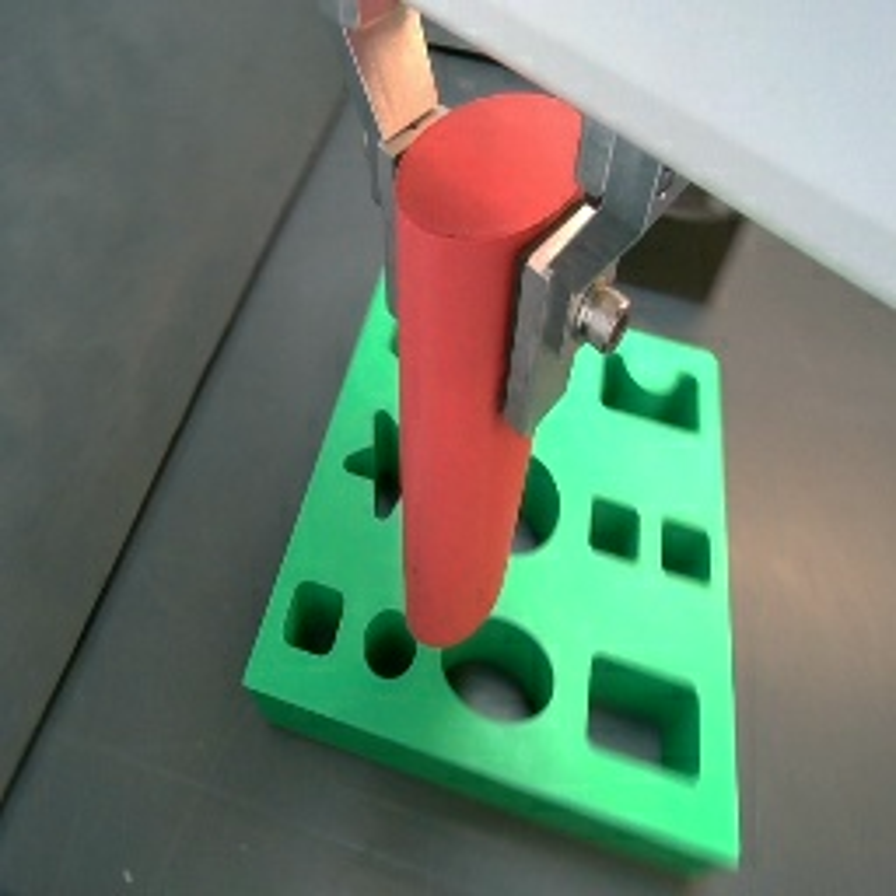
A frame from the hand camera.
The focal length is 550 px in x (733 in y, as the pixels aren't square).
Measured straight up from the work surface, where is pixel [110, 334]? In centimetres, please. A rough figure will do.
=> 5 centimetres
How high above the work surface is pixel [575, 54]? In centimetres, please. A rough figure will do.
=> 28 centimetres
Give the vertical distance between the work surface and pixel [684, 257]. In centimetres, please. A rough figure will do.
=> 3 centimetres
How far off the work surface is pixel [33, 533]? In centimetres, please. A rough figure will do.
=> 4 centimetres
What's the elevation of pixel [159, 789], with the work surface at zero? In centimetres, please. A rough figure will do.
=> 0 centimetres
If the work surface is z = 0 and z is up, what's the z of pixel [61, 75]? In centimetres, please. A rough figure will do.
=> 12 centimetres
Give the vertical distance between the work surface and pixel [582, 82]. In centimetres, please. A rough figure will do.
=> 28 centimetres
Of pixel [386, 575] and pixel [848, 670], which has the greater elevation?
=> pixel [386, 575]
